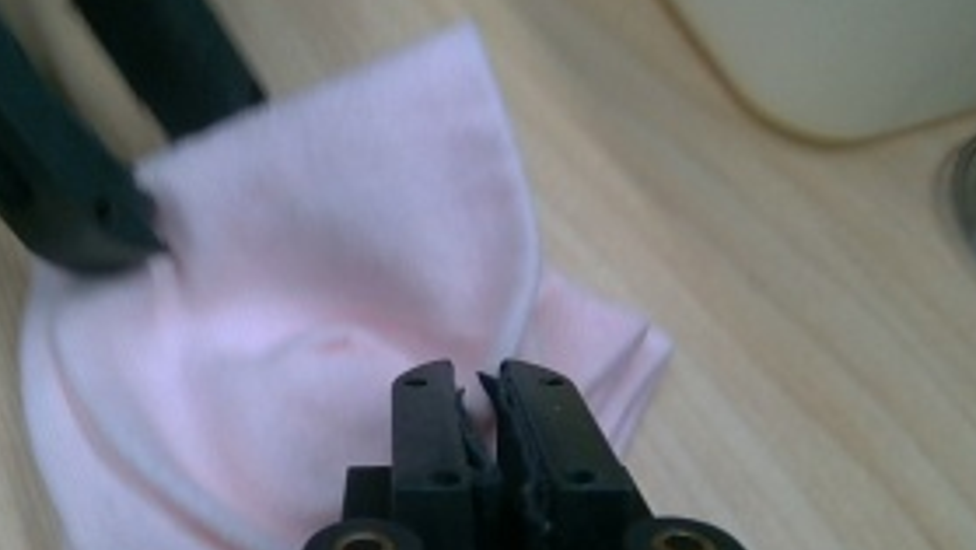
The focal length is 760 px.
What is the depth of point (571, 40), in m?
0.184
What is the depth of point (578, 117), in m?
0.172
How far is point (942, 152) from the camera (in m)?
0.185
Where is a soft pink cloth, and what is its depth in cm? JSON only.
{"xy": [348, 271], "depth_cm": 10.8}
